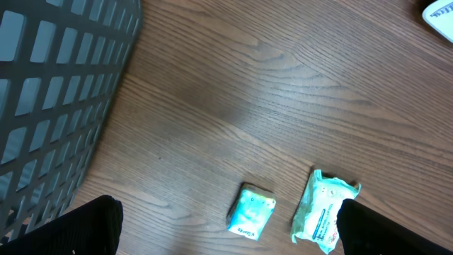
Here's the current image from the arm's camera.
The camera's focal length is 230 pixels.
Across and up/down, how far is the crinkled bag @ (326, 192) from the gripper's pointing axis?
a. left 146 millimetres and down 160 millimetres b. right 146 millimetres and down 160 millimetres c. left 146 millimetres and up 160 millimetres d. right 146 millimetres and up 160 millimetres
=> b.
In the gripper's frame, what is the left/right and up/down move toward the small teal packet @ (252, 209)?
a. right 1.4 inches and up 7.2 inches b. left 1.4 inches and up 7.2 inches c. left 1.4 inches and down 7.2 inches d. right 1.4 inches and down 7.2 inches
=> d.
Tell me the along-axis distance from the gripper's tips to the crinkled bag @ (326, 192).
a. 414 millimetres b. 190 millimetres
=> b.
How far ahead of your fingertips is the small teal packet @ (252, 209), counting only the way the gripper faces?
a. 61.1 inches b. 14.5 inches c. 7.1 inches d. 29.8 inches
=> c.
